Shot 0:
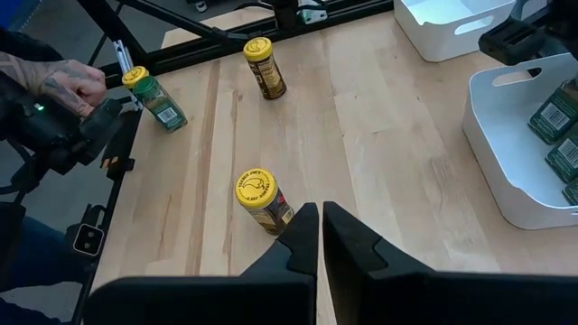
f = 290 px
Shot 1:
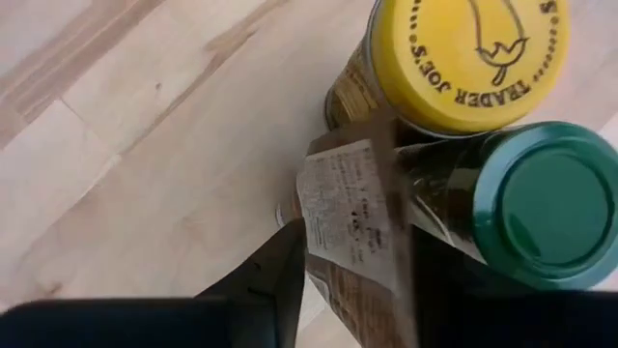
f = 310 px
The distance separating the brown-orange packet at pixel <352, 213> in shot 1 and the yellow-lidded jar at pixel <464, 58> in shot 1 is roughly 4.9 centimetres.
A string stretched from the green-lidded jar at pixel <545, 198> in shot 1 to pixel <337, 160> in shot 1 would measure 5.4 centimetres.
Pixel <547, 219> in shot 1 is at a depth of 7.6 centimetres.
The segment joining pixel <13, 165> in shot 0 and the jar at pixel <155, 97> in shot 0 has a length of 231.4 centimetres.
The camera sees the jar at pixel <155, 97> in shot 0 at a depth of 52.3 centimetres.
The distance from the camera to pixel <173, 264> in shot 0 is 43.1 centimetres.
